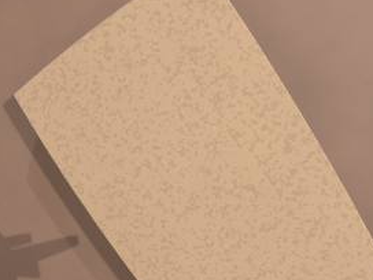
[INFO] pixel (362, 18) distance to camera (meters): 0.244
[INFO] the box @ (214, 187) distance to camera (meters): 0.225
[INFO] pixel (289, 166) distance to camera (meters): 0.216
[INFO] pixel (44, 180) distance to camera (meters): 0.294
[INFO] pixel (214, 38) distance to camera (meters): 0.214
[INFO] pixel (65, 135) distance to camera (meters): 0.234
